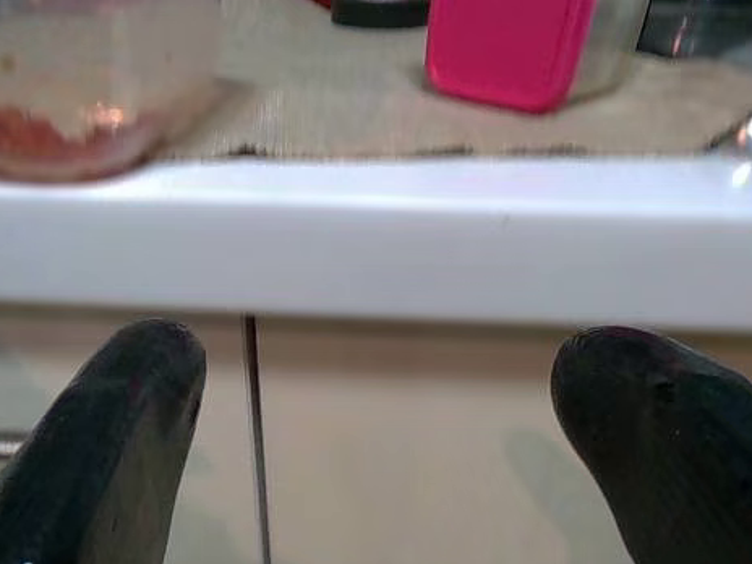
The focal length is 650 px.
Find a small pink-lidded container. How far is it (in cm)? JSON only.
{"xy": [537, 2], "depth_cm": 23.4}
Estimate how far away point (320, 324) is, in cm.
21.7
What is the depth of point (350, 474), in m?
0.26
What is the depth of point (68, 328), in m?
0.22
